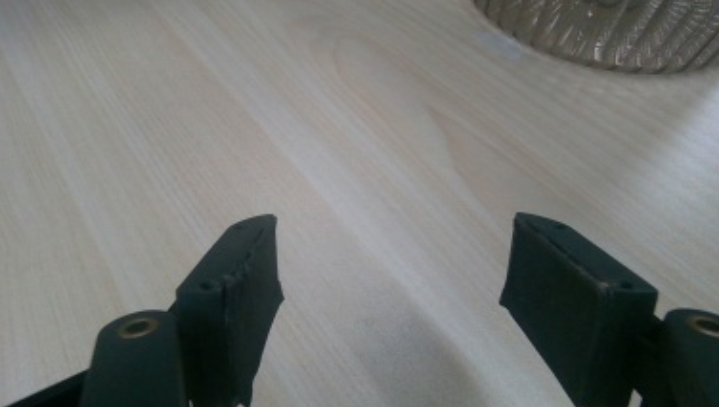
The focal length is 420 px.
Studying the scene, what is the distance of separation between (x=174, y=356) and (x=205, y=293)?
0.011 m

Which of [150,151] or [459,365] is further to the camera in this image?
[150,151]

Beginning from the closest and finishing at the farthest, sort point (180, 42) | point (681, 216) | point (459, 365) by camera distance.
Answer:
point (459, 365) < point (681, 216) < point (180, 42)

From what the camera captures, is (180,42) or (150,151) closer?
(150,151)

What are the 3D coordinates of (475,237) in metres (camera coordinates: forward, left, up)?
(0.160, -0.045, -0.013)

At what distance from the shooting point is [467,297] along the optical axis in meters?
0.147

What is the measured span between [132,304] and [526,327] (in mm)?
128

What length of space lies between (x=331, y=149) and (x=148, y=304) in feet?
0.311

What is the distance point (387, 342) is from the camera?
13.8cm

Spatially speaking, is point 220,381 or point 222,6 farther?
point 222,6

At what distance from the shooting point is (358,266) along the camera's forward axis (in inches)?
6.04

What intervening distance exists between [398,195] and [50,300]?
13.4cm

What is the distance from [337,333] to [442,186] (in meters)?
0.075

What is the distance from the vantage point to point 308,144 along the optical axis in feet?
0.608

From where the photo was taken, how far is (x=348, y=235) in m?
0.160

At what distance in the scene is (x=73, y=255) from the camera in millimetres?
153

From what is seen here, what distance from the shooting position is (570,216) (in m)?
0.166

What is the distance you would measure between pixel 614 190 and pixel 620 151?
0.075ft

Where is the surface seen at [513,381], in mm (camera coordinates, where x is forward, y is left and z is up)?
(132, -49, -57)

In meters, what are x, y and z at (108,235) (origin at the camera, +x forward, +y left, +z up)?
(0.158, 0.097, -0.013)

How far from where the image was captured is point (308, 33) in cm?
23.0

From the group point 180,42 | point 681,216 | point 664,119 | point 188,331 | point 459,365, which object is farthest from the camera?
point 180,42

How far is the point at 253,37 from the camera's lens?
0.227 metres
